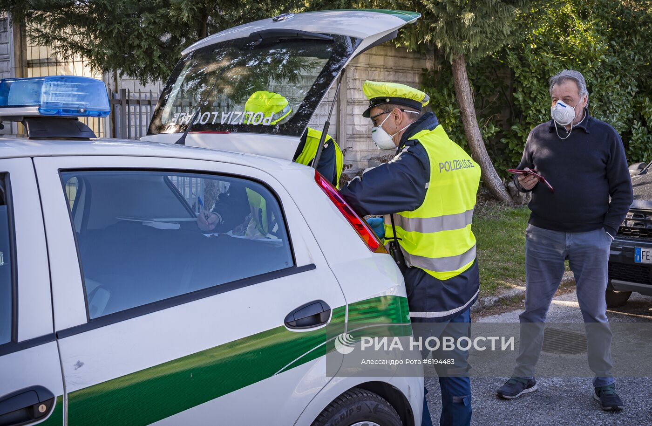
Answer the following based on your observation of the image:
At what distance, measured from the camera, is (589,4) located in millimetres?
11953

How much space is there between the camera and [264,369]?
2188mm

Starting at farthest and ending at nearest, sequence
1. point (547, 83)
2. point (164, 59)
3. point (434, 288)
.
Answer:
point (547, 83), point (164, 59), point (434, 288)

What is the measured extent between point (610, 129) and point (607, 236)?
68 centimetres

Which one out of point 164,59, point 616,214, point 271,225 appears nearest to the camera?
point 271,225

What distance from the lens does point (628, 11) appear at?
1223 centimetres

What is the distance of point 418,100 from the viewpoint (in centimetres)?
324

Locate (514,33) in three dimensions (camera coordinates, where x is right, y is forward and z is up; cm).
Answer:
(275, 930, 261)

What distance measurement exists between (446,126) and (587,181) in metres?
6.92

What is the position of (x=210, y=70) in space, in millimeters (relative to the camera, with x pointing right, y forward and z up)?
(-699, 3850, 862)

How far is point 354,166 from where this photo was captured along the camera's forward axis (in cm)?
1045

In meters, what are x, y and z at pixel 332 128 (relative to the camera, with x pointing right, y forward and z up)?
(0.11, 10.19, 1.34)

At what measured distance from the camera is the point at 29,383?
1.74 metres

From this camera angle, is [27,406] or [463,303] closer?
[27,406]

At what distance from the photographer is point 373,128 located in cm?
332

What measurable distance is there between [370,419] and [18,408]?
1.31 metres

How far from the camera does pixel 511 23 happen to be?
29.3 feet

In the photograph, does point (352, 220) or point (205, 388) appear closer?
point (205, 388)

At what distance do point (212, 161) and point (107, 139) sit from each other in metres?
0.49

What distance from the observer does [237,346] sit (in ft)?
7.01

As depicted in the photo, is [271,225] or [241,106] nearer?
[271,225]

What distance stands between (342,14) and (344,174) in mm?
6429

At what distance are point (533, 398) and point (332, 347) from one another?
233 cm
